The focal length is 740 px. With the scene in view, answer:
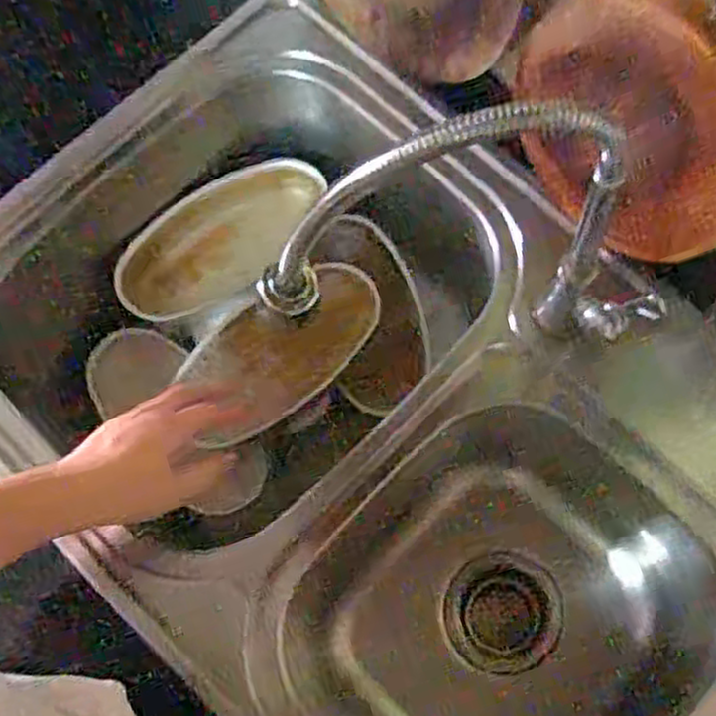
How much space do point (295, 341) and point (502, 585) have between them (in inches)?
12.08

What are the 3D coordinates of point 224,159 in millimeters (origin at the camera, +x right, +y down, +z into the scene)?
(-121, -181, 746)

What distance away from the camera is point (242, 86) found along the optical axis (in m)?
0.703

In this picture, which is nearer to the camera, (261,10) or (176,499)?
(176,499)

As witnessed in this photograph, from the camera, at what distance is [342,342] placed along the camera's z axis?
0.687 metres

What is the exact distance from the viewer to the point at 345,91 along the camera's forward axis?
2.321ft

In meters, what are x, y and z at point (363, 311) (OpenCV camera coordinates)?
(0.009, -0.037, 0.693)

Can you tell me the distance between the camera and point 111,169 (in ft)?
2.296

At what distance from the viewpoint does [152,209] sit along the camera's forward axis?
74.0 cm

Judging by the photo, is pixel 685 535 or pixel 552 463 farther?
pixel 552 463

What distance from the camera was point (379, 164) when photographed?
0.388 m

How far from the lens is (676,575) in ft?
1.988

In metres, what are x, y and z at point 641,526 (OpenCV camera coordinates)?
(0.262, 0.157, 0.644)

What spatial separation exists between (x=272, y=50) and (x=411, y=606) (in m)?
0.530

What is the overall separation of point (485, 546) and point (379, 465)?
20.0 cm

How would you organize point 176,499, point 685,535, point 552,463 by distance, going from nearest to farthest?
point 176,499 → point 685,535 → point 552,463

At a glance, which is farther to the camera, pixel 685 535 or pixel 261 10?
pixel 261 10

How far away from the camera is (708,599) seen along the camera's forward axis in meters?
0.577

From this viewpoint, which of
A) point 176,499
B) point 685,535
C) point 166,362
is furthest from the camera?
point 166,362

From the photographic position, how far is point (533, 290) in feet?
1.991

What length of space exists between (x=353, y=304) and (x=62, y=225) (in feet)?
0.866

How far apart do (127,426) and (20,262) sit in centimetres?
24.9

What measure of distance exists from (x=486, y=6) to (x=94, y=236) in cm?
39.5
